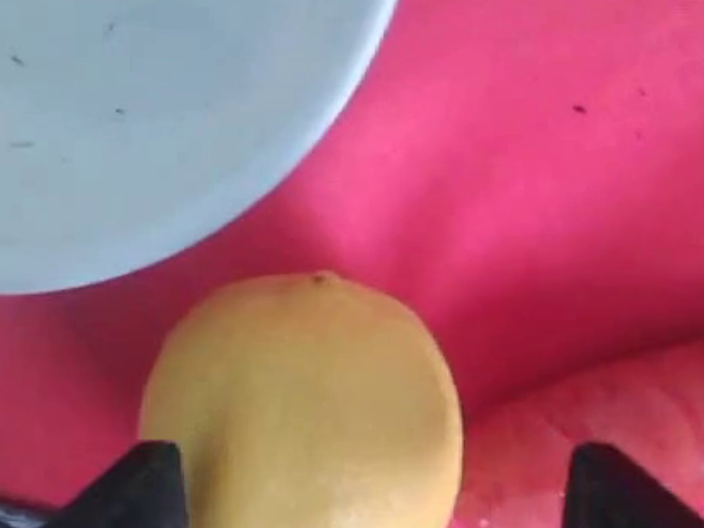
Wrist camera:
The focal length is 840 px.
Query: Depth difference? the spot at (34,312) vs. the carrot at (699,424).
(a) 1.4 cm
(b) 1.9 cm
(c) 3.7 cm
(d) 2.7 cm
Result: c
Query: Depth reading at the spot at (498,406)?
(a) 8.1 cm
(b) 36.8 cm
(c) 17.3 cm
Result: c
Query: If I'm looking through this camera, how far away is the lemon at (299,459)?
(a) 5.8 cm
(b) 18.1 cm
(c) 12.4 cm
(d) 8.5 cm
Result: c
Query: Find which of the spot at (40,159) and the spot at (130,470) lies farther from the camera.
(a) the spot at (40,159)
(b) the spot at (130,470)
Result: a
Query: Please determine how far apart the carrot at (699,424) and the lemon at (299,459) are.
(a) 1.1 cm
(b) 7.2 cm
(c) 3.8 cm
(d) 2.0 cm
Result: b
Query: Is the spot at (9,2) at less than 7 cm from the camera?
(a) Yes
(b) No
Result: b
